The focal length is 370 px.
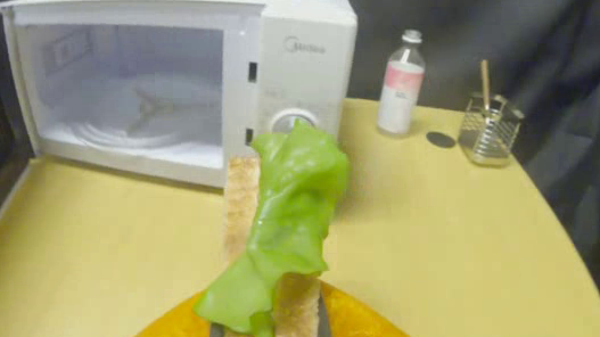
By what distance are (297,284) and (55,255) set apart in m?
0.332

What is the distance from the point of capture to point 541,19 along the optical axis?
0.556 meters

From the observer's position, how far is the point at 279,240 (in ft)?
0.384

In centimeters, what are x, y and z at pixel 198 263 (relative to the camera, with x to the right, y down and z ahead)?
(-10.1, 11.2, 35.0)

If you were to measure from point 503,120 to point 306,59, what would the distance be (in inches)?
15.97

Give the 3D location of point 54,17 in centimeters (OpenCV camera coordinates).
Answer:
(-26.7, -18.2, 29.7)

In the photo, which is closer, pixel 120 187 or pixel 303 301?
pixel 303 301

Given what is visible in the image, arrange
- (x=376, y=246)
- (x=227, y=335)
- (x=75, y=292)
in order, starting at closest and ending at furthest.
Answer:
(x=227, y=335)
(x=75, y=292)
(x=376, y=246)

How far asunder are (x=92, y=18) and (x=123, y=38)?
0.213 m

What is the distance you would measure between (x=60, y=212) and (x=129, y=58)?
0.310 m

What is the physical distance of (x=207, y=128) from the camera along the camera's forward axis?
1.500 ft

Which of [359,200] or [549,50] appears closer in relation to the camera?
[359,200]

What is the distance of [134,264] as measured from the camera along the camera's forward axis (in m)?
0.333

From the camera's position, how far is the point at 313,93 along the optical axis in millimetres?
319

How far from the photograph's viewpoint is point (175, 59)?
1.774ft

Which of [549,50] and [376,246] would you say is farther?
[549,50]

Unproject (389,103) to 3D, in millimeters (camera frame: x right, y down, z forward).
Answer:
(152, -121, 586)

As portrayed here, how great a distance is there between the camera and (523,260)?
394mm

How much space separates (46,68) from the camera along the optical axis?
1.244 feet

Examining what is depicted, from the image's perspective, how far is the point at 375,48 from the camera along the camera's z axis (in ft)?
2.119

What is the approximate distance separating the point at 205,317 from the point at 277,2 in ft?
0.974

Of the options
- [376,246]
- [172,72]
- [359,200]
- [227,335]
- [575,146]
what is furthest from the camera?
[575,146]

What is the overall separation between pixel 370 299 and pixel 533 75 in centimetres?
64.5
